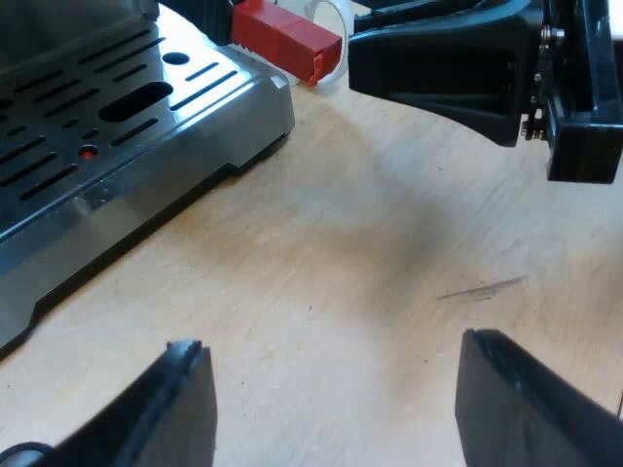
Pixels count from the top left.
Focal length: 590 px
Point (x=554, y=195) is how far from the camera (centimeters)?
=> roughly 46.1 centimeters
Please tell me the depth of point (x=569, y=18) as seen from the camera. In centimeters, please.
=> roughly 20.1 centimeters
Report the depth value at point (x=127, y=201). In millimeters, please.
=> roughly 325 millimeters
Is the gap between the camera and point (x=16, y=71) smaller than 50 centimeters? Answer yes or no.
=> yes
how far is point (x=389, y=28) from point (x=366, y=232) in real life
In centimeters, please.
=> roughly 18.7 centimeters
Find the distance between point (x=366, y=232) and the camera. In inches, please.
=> roughly 15.8 inches
